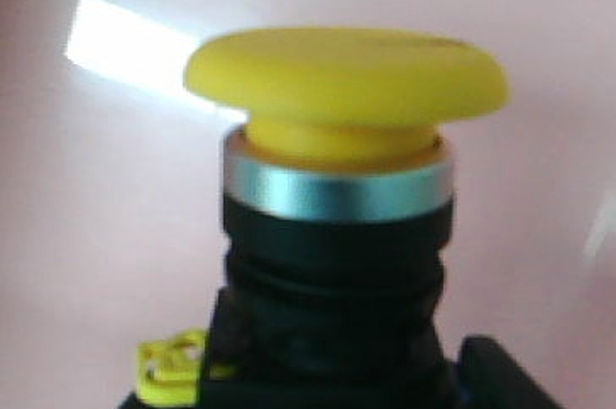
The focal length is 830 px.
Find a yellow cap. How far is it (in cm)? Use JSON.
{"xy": [334, 95], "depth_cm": 8.8}
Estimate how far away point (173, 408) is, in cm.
9.7
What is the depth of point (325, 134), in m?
0.09
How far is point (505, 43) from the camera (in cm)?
18.5
